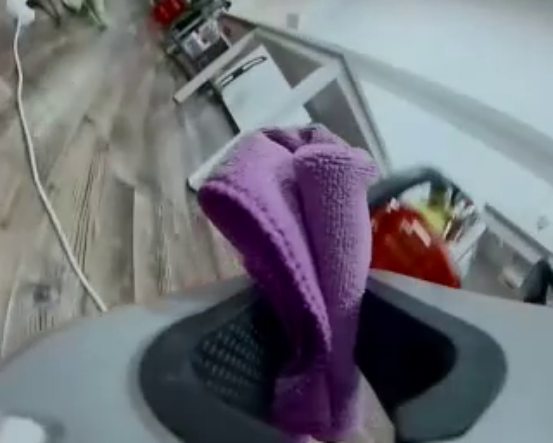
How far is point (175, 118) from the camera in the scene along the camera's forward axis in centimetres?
122.4

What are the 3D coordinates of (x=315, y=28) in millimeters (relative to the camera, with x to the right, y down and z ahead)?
(420, -2266, 2517)

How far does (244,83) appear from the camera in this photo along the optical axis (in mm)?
3013

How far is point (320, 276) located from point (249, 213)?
32 mm

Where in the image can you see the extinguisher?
[408,244]

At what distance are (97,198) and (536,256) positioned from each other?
107.7 centimetres

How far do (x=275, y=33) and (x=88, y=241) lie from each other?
4.079 ft

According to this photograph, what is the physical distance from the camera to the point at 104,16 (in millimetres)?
932

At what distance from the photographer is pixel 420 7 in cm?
172.9

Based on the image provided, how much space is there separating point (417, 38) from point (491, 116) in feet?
3.418

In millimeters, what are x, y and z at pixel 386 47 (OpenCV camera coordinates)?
(927, -1447, 1758)

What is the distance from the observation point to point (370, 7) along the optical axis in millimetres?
2153

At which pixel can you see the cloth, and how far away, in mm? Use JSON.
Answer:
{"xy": [303, 225], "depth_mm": 88}

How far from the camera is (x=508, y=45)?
111.7 cm

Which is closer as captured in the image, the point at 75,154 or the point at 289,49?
the point at 75,154

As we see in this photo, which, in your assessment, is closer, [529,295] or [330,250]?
[330,250]

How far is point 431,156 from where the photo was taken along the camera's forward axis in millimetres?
1368

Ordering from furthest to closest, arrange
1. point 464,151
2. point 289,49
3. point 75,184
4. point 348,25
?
point 348,25 > point 464,151 > point 289,49 > point 75,184

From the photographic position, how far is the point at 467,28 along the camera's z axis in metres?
1.358
